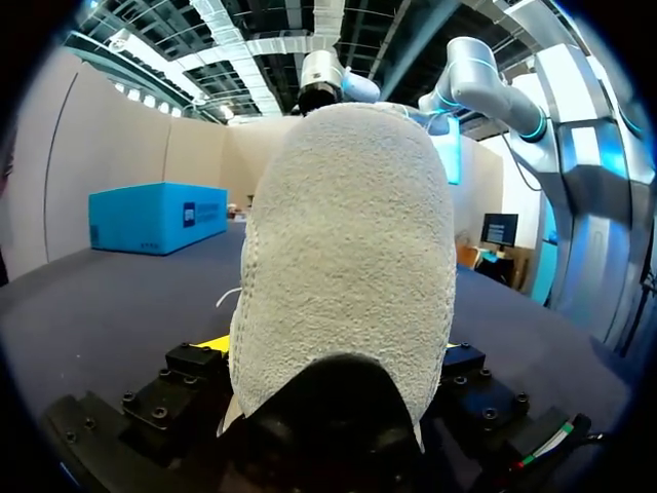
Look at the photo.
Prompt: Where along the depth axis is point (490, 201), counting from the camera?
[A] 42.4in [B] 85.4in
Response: [B]

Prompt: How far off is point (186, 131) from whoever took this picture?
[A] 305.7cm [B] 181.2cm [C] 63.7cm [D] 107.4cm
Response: [B]

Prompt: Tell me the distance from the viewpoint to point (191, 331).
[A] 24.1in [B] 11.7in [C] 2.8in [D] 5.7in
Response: [D]

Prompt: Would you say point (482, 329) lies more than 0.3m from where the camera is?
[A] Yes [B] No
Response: [B]

